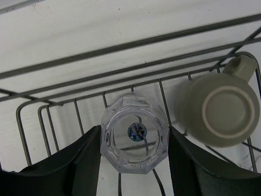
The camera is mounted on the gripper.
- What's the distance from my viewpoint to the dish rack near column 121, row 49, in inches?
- 4.8 in
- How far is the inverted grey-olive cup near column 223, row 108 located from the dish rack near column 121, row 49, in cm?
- 9.0 cm
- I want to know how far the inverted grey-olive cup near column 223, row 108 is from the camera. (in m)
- 0.151 m
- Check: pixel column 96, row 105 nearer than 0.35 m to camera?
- Yes
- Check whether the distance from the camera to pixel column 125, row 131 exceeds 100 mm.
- Yes
